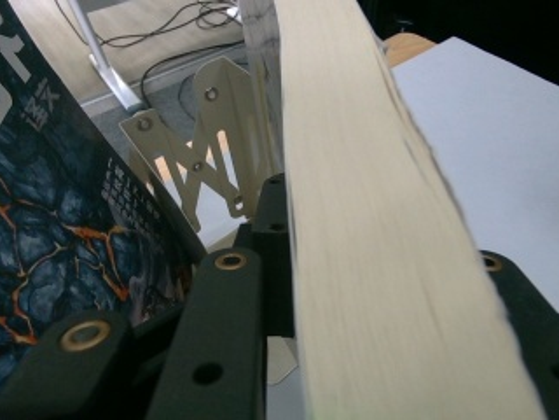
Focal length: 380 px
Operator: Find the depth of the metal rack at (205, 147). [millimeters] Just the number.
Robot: 287
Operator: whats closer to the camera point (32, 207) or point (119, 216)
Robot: point (32, 207)
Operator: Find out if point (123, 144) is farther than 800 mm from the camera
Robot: Yep
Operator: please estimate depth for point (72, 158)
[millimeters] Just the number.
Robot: 187
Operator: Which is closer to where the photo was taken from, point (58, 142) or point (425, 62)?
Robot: point (58, 142)
